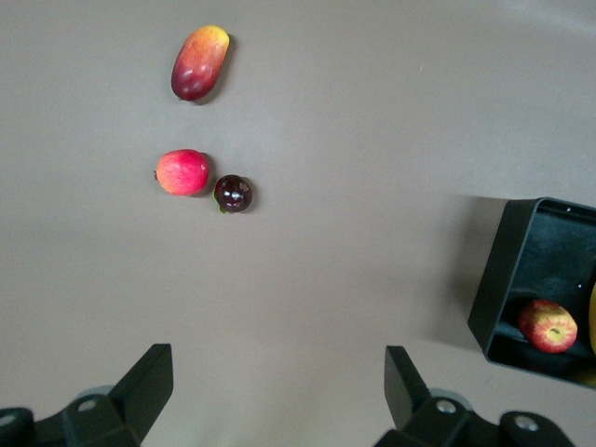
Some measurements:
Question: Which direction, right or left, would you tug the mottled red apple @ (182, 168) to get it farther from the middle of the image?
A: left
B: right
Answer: A: left

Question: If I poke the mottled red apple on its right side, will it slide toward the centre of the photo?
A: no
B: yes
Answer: A: no

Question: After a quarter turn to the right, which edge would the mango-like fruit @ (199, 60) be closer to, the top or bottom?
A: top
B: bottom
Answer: A: top

